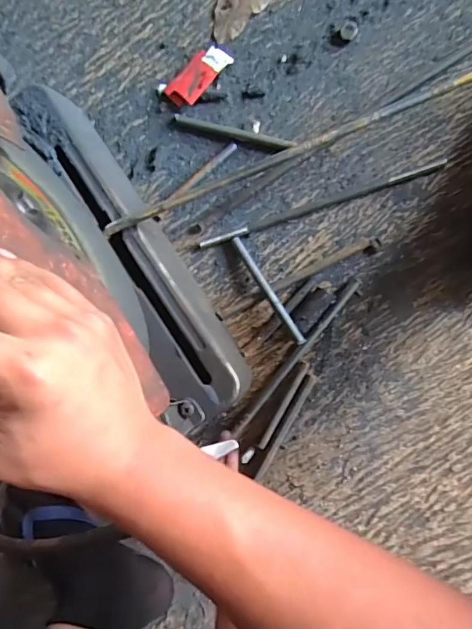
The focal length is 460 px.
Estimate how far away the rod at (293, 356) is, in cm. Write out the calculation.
Opposite edges: (356, 281), (231, 436)
True size ≈ 24.2 cm
Apparent size = √((356 - 231)² + (436 - 281)²) = 199 px
Distance from the camera = focal length × true size / apparent size = 460 × 24.2 / 199 = 55.9 cm
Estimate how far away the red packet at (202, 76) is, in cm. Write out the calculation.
Opposite edges: (222, 49), (172, 102)
True size ≈ 9.0 cm
Apparent size = √((222 - 172)² + (102 - 49)²) = 73 px
Distance from the camera = focal length × true size / apparent size = 460 × 9.0 / 73 = 56.7 cm
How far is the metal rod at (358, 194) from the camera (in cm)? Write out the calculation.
Opposite edges: (247, 228), (446, 163)
True size ≈ 25.0 cm
Apparent size = √((446 - 247)² + (228 - 163)²) = 209 px
Distance from the camera = focal length × true size / apparent size = 460 × 25.0 / 209 = 55.0 cm
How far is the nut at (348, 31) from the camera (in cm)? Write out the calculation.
Opposite edges: (348, 20), (348, 42)
True size ≈ 2.6 cm
Apparent size = 42 - 20 = 22 px
Distance from the camera = focal length × true size / apparent size = 460 × 2.6 / 22 = 54.4 cm
